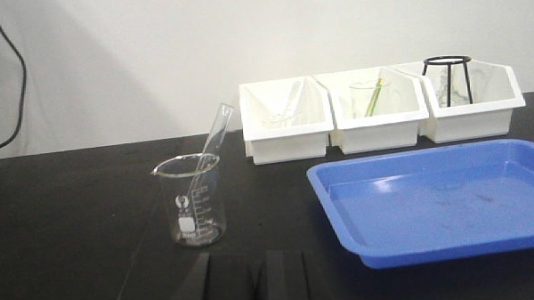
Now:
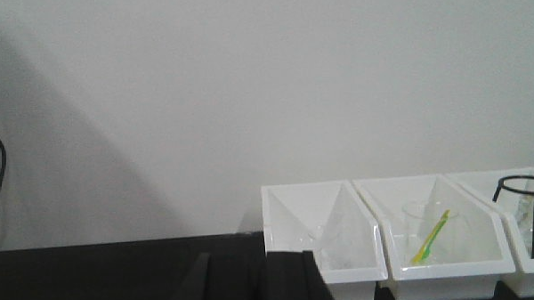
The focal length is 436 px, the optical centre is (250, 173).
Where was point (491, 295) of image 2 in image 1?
[415, 143]
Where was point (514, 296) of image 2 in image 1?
[432, 143]
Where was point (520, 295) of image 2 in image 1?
[436, 142]
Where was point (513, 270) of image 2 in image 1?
[427, 116]
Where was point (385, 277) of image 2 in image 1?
[332, 128]
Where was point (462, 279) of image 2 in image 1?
[391, 129]
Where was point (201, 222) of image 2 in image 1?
[192, 123]
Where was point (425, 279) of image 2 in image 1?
[362, 129]
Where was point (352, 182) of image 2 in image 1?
[313, 76]
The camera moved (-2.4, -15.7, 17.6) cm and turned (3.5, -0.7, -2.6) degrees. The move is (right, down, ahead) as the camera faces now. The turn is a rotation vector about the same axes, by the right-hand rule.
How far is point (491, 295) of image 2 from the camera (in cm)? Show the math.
Same point in image 1: (415, 143)
Lens distortion: small
Without the rotation = (415, 143) rotated by (-3.5, 0.7, 2.6) degrees = (421, 177)
Parallax in y = 177 - 295 = -118 px
Pixels from centre = 177 - 173 = 4 px
Depth = (focal length * move down - pixels from centre * move ahead) / parallax = (436 * (-15.7) - 4 * 17.6) / (-118) = (-6845.2 - 70.4) / (-118) = -6915.6 / (-118) = 58.6 cm
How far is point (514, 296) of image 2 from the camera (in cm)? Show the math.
Same point in image 1: (432, 143)
Lens distortion: small
Without the rotation = (432, 143) rotated by (-3.5, 0.7, 2.6) degrees = (439, 178)
Parallax in y = 178 - 296 = -118 px
Pixels from centre = 178 - 173 = 5 px
Depth = (focal length * move down - pixels from centre * move ahead) / parallax = (436 * (-15.7) - 5 * 17.6) / (-118) = (-6845.2 - 88) / (-118) = -6933.2 / (-118) = 58.8 cm
